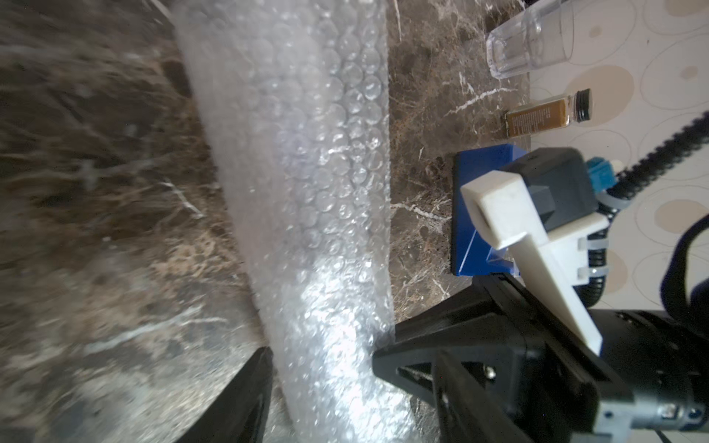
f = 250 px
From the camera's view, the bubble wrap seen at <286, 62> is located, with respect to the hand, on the left.
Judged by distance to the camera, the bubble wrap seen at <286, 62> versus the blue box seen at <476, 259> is closer.
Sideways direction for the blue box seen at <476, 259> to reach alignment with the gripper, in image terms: left.
